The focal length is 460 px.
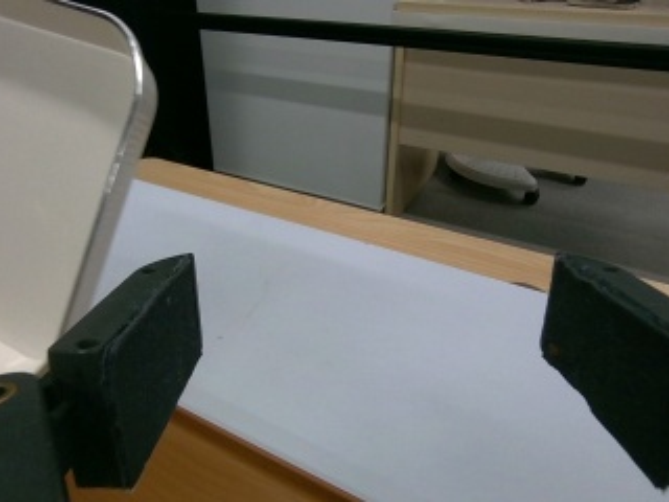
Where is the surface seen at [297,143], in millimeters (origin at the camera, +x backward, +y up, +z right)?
(-1617, 384, -130)

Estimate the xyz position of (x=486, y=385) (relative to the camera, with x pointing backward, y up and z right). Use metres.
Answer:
(-0.289, -0.086, 0.097)

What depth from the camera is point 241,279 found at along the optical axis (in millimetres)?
382

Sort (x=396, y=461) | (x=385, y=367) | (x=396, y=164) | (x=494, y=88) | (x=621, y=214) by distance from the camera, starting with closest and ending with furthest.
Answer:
(x=396, y=461) < (x=385, y=367) < (x=494, y=88) < (x=396, y=164) < (x=621, y=214)

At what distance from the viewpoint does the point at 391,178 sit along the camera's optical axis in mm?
1538

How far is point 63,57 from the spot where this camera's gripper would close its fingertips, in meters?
0.167

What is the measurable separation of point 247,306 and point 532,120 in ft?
3.824

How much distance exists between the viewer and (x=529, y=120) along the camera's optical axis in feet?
4.126

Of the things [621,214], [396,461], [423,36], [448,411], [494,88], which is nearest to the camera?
[396,461]

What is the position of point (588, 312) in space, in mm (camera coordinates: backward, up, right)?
(-84, -11, 47)

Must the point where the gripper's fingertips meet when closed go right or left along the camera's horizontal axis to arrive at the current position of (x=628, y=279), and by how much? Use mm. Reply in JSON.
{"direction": "right", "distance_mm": 45}

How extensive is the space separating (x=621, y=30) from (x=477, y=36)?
0.320 meters

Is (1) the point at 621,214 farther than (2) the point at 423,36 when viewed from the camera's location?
Yes

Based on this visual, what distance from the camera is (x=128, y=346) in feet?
0.222

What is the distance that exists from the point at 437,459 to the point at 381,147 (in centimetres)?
131.8

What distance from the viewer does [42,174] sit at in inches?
7.46

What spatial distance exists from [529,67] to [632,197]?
40.75 inches

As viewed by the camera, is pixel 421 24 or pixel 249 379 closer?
pixel 249 379

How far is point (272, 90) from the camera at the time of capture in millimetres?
1560

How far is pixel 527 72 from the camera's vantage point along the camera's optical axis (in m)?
1.193

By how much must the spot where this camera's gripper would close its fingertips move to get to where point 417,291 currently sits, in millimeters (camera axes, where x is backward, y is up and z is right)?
(-256, -25, 59)

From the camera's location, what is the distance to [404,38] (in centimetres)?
101.2

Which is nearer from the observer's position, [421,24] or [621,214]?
[421,24]

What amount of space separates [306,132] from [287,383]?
1386 millimetres

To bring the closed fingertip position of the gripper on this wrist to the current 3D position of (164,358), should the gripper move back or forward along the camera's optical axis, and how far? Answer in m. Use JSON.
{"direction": "back", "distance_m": 0.031}

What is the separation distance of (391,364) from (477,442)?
0.237ft

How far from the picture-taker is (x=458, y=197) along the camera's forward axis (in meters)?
1.860
